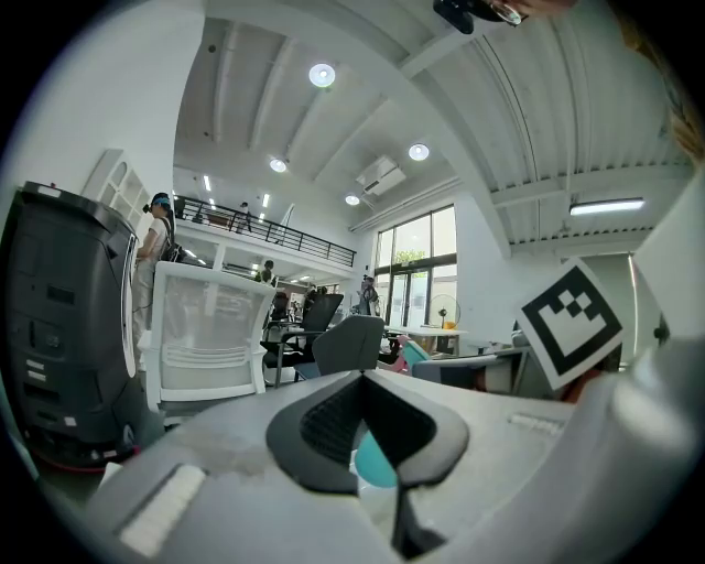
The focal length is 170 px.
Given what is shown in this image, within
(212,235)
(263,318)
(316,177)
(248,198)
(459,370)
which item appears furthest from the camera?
(316,177)

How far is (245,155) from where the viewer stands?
13.010 feet

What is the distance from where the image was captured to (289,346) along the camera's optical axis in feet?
4.156

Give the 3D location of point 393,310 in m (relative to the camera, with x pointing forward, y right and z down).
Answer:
(5.115, 1.210, 0.813)

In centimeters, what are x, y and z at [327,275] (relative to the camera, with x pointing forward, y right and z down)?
(617.3, -103.9, -31.6)

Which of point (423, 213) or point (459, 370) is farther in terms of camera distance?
point (423, 213)

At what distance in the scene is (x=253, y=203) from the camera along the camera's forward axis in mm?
4793

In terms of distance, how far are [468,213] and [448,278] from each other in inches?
67.26

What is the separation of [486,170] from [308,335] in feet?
8.012

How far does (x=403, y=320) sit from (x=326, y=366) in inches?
172.37

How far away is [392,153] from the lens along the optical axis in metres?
3.892

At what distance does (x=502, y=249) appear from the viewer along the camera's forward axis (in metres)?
2.475

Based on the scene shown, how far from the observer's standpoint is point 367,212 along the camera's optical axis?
6175mm

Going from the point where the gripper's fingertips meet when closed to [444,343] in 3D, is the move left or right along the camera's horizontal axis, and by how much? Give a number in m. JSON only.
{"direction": "right", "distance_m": 1.958}

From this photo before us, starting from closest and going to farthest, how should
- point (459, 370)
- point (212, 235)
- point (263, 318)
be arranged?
point (459, 370) → point (263, 318) → point (212, 235)

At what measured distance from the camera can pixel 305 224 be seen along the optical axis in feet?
18.784

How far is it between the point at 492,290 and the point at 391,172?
4.028 meters

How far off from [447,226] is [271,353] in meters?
4.766

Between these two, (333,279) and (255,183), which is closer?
(255,183)

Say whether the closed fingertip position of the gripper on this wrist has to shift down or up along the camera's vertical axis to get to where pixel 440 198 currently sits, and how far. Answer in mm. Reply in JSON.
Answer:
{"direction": "up", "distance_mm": 2410}

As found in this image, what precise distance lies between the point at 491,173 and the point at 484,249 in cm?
223.7

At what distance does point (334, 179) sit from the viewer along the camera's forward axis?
204.43 inches

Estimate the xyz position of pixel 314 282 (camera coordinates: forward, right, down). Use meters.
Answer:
(6.521, -1.634, -0.072)

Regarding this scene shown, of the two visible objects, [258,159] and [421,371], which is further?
[258,159]

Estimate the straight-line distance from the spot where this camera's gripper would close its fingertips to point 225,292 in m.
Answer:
0.580

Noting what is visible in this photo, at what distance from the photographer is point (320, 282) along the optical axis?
6621 mm

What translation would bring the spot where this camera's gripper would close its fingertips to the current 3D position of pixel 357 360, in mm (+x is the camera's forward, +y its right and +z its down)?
(716, 3, 349)
